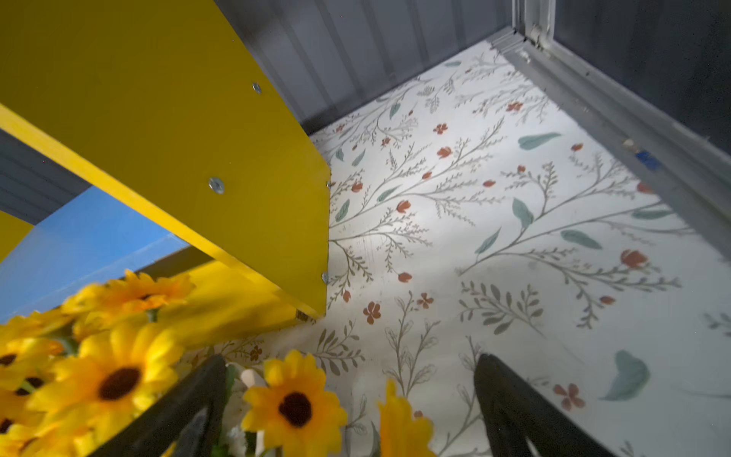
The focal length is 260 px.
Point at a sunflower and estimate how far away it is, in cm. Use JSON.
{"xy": [298, 413], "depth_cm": 9.5}
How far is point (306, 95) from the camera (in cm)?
44.9
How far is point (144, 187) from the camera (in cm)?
12.6
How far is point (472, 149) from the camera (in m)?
0.262
